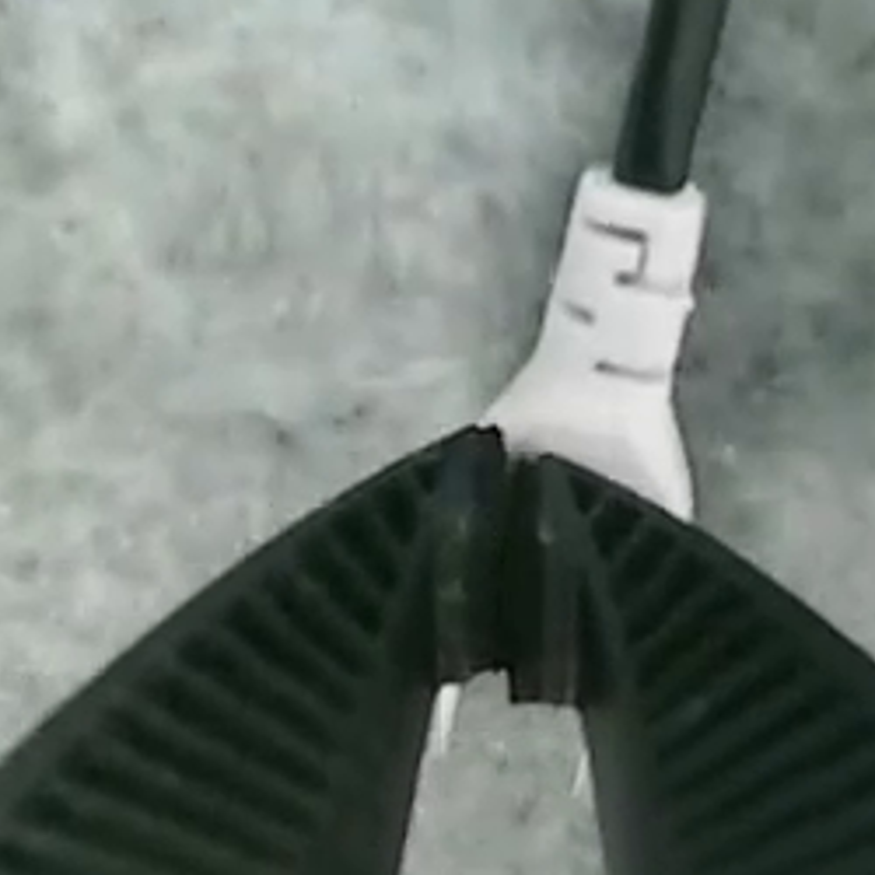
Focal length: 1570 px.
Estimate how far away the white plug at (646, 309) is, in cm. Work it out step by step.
Physical size ≈ 2.4 cm
Opposite edges: (585, 468), (694, 187)
Apparent size = sqrt((694 - 585)^2 + (468 - 187)^2) = 301 px
Distance = focal length * physical size / apparent size = 1570 * 2.4 / 301 = 12.5 cm
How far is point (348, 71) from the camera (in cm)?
11.4
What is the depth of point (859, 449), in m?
0.127
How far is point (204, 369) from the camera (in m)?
0.125
